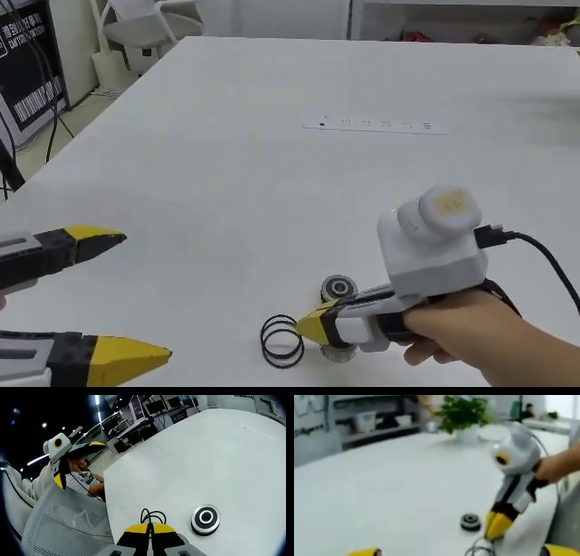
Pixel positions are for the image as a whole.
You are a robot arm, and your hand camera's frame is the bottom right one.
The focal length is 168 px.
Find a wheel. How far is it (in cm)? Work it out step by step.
Pixel: (471, 522)
Opposite edges: (460, 522), (480, 522)
Apparent span = 480 - 460 = 20 px
Actual span ≈ 4.0 cm
Depth = focal length · actual span / apparent span = 168 · 4.0 / 20 = 33.6 cm
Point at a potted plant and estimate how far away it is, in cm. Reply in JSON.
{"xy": [463, 414], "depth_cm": 91.3}
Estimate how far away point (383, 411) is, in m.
2.620
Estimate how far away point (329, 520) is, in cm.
31.8
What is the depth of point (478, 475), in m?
0.593
